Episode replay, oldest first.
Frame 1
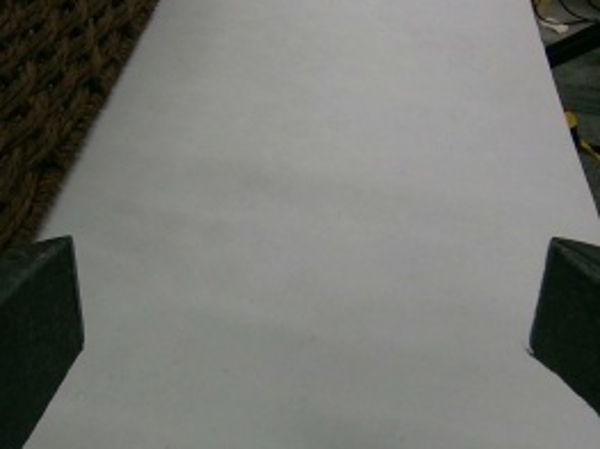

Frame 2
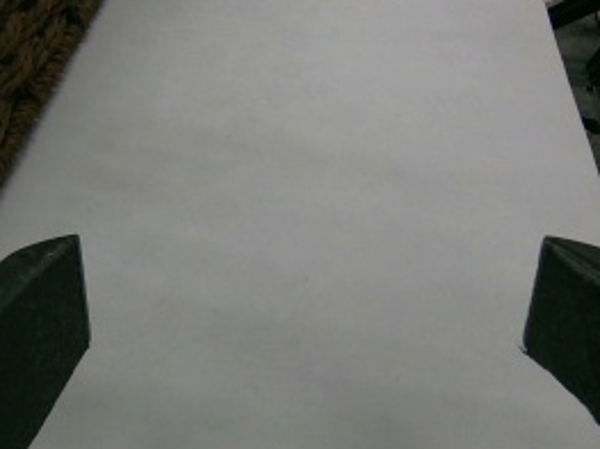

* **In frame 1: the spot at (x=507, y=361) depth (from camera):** 170 mm
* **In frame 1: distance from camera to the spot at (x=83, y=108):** 204 mm
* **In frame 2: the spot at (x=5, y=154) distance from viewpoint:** 160 mm
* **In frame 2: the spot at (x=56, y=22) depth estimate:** 183 mm
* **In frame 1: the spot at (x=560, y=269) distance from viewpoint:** 86 mm
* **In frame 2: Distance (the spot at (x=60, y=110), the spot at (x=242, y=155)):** 74 mm
